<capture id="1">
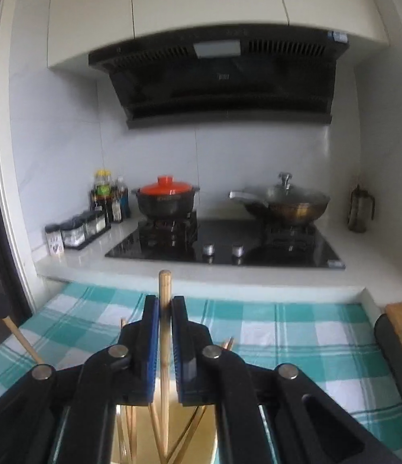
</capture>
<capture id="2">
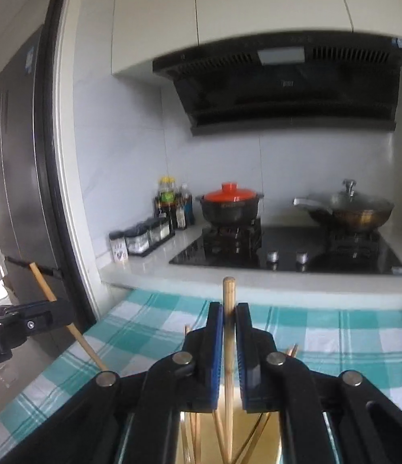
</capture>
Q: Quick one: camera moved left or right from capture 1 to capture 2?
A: left
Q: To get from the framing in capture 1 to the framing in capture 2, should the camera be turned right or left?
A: left
